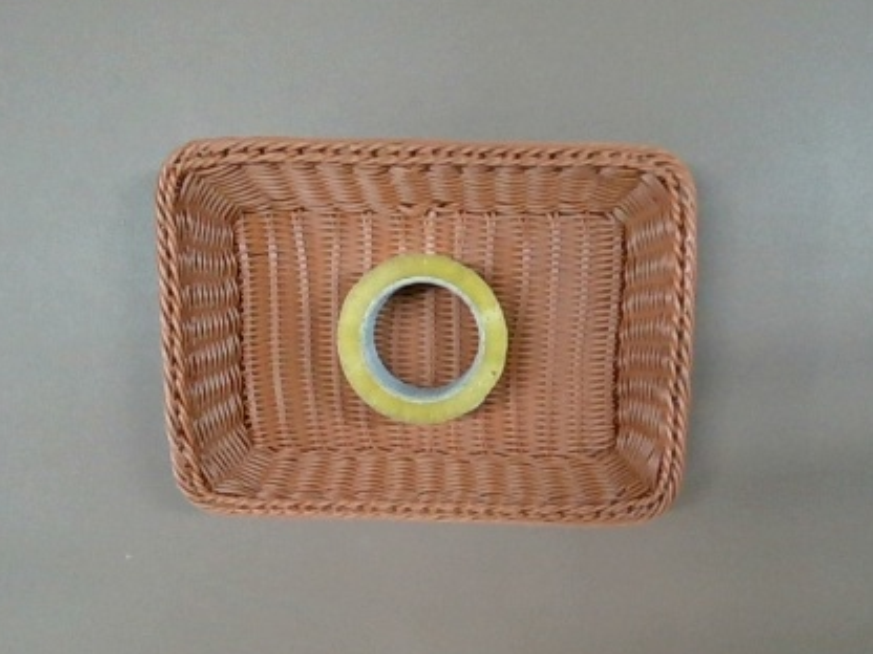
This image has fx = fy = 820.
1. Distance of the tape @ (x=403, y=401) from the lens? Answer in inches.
Roughly 21 inches
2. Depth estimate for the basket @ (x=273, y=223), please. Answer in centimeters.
Roughly 57 centimeters
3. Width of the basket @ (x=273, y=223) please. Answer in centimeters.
Roughly 24 centimeters
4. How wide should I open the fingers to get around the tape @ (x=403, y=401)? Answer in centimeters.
Roughly 11 centimeters
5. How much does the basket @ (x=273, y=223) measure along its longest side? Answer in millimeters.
Roughly 345 millimeters
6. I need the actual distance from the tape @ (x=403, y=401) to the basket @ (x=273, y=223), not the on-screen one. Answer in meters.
Roughly 0.16 meters
